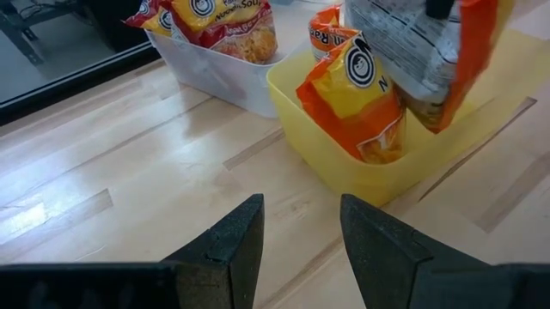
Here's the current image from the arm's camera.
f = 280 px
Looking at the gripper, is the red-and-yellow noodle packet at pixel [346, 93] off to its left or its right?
Right
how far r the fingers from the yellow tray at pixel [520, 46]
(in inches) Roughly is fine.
Around 10 in
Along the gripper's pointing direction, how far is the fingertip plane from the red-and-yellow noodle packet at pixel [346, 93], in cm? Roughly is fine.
Around 7 cm
